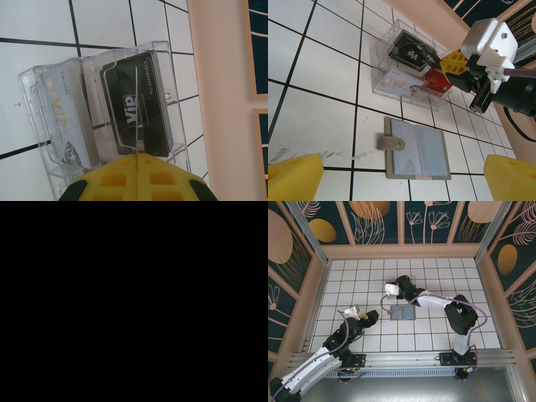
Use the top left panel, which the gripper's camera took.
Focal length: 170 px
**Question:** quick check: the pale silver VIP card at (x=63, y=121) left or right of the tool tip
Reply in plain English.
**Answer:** Relative to the end effector, the pale silver VIP card at (x=63, y=121) falls on the left.

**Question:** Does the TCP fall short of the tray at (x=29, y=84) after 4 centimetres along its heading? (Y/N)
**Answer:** Y

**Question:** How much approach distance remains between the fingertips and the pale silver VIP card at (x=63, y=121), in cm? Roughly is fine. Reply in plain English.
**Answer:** Depth-wise, along the approach, the pale silver VIP card at (x=63, y=121) lies in front of the fingers by 5 centimetres.

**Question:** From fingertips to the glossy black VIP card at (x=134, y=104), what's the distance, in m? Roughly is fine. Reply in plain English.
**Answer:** The glossy black VIP card at (x=134, y=104) lies roughly 0.06 metres from the fingertips.

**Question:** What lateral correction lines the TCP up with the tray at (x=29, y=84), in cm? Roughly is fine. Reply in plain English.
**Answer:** The side-to-side move that centers the gripper on the tray at (x=29, y=84) is 10 centimetres left.

